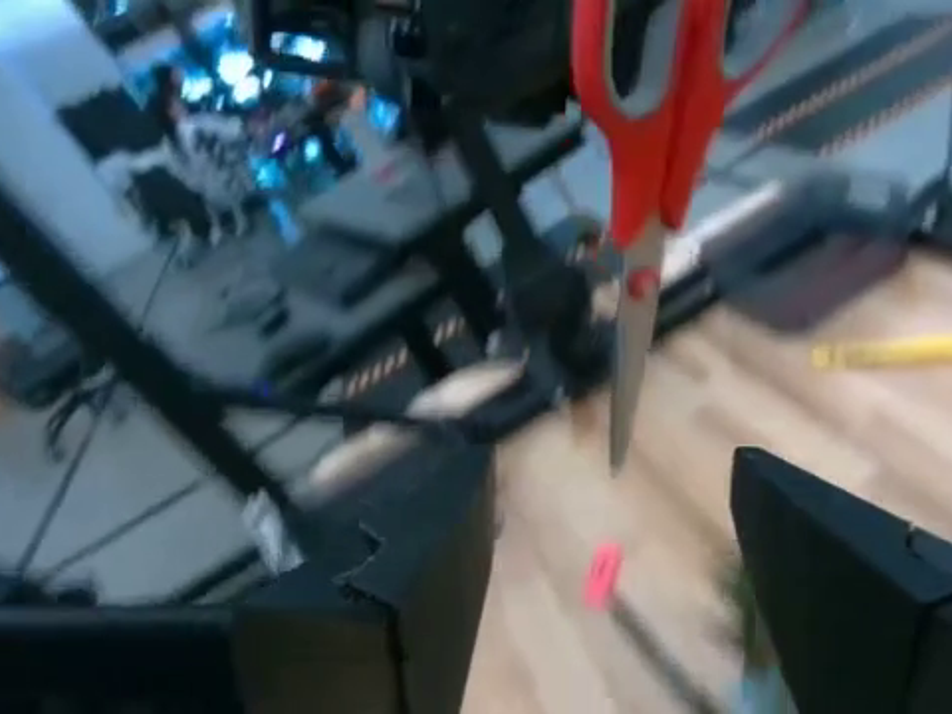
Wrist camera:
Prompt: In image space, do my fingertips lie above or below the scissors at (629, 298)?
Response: below

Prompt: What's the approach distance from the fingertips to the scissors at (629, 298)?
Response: approx. 107 mm

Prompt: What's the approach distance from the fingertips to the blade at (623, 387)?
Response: approx. 124 mm

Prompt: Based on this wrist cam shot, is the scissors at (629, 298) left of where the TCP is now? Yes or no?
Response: no

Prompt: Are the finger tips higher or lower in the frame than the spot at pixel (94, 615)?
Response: higher

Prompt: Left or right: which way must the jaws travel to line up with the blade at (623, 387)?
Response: right

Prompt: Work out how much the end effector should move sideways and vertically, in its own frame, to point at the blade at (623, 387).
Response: right by 13 mm / down by 37 mm

